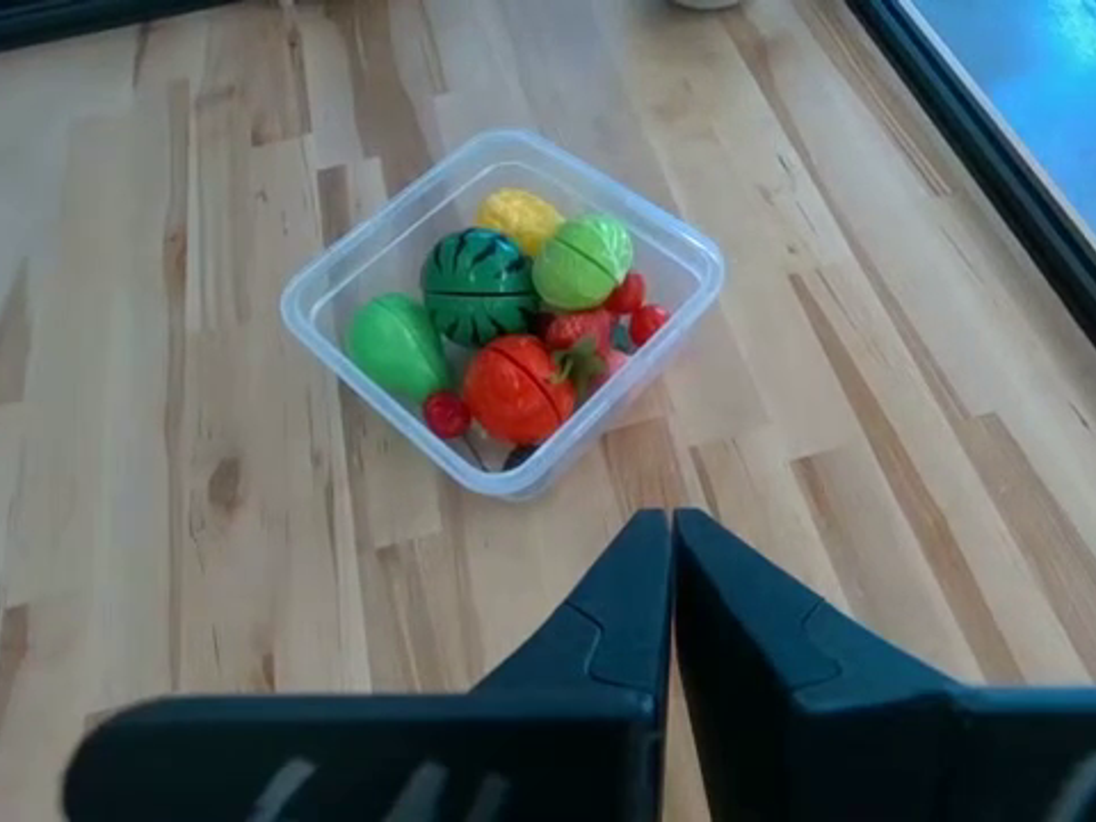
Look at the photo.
The estimated depth of the produce from the camera is 371mm.
The real width of the produce is roughly 54mm.
The distance of the tupperware seen at [329, 272] from the produce seen at [512, 320] is about 107mm.
